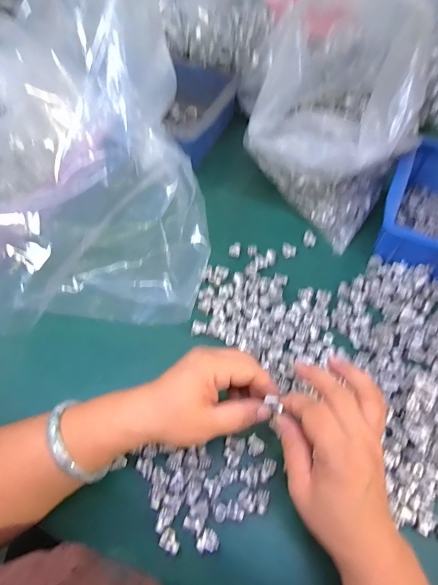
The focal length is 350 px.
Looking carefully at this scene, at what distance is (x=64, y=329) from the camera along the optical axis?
0.393 meters

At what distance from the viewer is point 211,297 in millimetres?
409

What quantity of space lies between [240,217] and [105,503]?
37.1cm

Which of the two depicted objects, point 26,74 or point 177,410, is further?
point 26,74

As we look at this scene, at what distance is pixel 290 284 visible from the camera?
437 mm

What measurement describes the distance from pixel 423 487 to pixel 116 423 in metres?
0.271

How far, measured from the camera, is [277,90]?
404 millimetres

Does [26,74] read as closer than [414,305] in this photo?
No

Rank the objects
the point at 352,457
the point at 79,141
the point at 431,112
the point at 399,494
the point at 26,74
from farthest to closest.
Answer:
the point at 431,112
the point at 26,74
the point at 79,141
the point at 399,494
the point at 352,457

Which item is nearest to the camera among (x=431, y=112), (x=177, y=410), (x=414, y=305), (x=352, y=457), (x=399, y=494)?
(x=352, y=457)

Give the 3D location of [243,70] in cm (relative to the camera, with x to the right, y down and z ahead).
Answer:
(3.9, -34.3, 53.9)

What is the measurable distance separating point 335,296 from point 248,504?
0.775 ft

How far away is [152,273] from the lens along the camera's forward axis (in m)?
0.437

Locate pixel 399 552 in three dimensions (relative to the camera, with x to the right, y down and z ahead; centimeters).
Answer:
(12.2, 17.5, 23.4)

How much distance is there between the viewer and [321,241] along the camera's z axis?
45.8 cm

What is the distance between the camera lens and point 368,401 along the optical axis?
25.7cm

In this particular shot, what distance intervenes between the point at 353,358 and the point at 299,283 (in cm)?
11.4

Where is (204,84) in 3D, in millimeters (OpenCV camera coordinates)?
(-24, -339, 566)

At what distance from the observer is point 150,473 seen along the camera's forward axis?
31.3 centimetres

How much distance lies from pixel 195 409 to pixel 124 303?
196 mm

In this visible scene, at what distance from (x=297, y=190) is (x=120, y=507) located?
40.4cm

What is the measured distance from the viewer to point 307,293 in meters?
0.408

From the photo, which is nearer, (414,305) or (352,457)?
(352,457)
